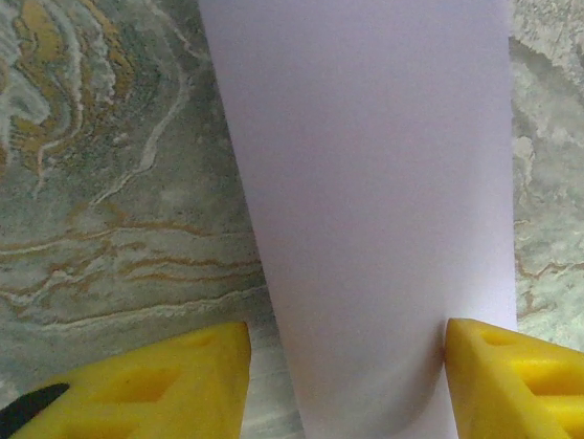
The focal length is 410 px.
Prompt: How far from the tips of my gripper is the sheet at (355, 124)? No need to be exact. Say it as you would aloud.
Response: Five centimetres.

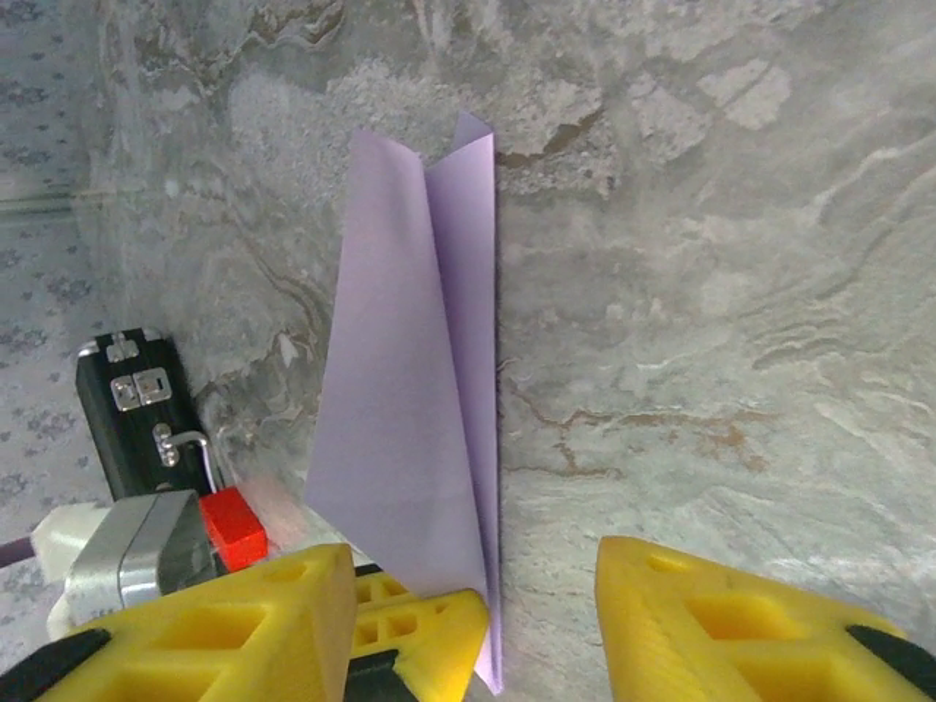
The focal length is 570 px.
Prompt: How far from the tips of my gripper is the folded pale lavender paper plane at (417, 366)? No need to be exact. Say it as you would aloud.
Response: Nine centimetres.

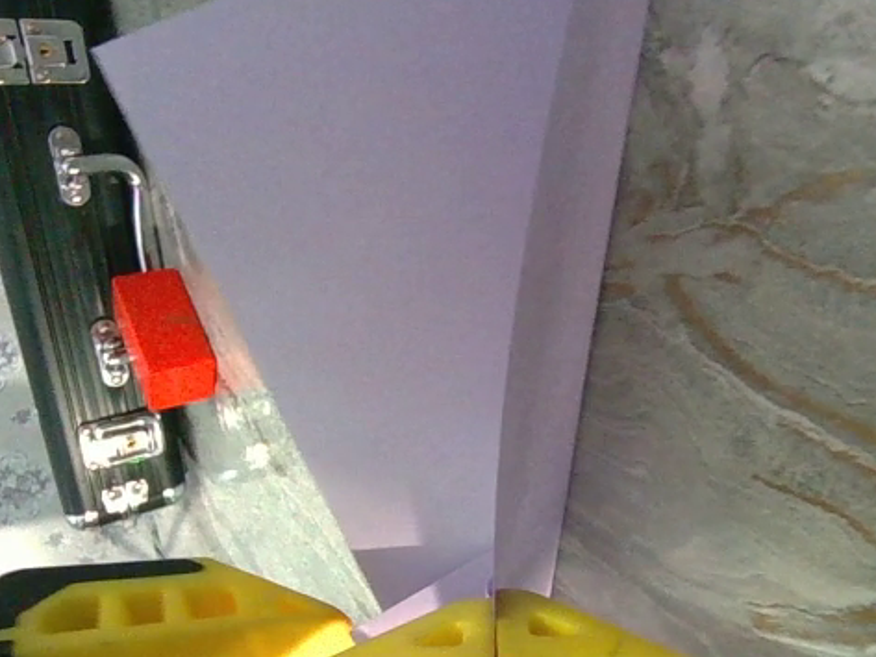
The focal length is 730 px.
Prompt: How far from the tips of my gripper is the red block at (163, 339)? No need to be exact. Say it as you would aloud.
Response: Twenty-eight centimetres.

